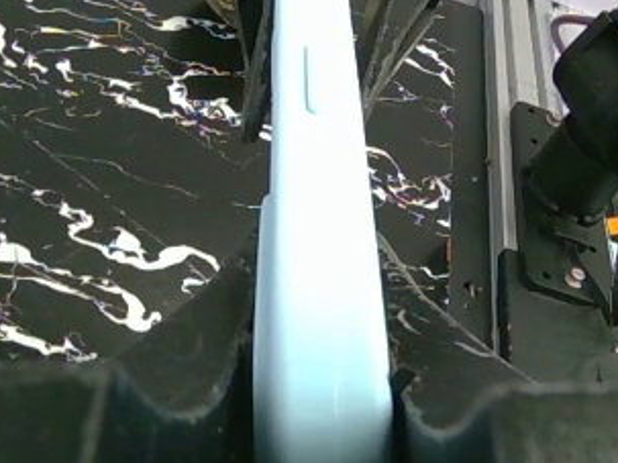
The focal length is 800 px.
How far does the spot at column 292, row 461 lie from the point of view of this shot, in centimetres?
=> Roughly 7.6 centimetres.
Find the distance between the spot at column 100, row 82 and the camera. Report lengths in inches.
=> Roughly 21.3 inches.
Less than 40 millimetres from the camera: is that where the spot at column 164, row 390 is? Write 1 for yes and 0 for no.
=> 0
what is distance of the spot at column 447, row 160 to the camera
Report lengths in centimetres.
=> Roughly 60.2 centimetres.
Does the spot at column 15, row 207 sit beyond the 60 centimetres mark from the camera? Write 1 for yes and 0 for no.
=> 0
